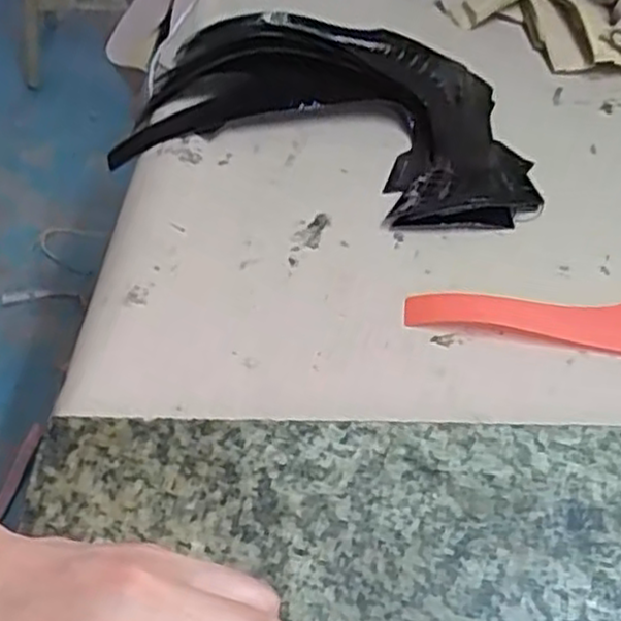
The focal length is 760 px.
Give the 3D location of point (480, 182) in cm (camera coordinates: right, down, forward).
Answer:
(11.0, -8.1, 50.2)

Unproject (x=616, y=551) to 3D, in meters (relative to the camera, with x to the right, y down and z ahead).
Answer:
(0.131, 0.103, 0.307)

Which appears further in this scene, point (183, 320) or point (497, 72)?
point (497, 72)

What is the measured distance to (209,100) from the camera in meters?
0.584

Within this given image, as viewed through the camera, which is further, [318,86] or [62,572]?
[318,86]

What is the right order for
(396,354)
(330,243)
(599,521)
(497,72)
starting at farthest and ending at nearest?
(497,72)
(330,243)
(396,354)
(599,521)

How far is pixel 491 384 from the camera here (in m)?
0.409

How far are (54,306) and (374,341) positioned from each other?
111.6 centimetres

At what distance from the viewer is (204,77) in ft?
1.944

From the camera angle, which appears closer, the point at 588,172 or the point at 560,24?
the point at 588,172

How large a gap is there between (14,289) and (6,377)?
19.9 centimetres

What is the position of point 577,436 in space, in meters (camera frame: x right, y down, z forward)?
(0.127, 0.060, 0.350)

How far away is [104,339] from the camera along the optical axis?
434mm

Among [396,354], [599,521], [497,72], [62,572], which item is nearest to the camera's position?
[62,572]

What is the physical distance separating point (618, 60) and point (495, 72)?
0.096 meters

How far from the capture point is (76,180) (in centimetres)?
170.1

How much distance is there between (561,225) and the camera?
485 mm

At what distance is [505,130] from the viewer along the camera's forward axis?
56.7 cm

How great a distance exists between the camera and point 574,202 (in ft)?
1.644

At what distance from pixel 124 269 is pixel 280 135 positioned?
0.527ft

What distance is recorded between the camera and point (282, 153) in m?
0.549

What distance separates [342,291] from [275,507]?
6.39 inches

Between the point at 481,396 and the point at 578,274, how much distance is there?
0.113m
